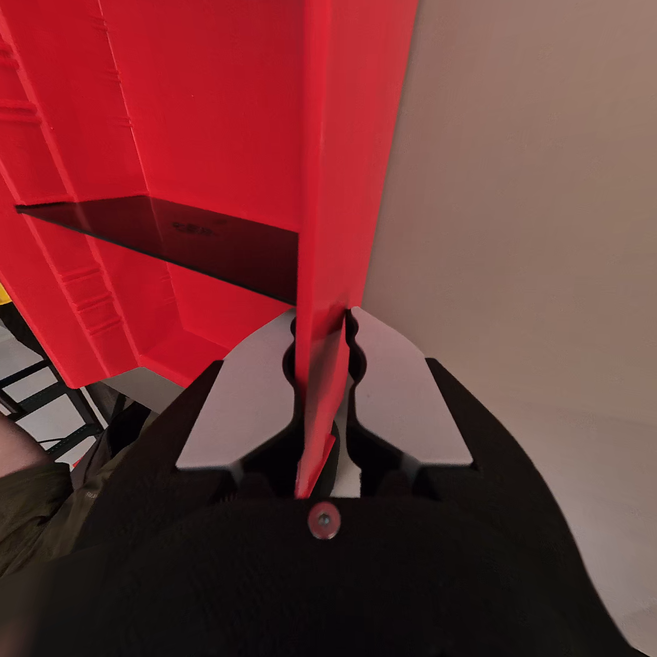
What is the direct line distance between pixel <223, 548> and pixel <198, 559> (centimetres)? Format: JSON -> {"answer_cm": 0.4}
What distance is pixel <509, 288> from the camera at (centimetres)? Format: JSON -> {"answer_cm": 14.2}
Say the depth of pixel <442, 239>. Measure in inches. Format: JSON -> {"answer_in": 5.7}
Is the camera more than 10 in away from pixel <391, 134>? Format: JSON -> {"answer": false}
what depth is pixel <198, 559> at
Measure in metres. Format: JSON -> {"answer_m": 0.045}
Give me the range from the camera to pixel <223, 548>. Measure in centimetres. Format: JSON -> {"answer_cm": 4.7}
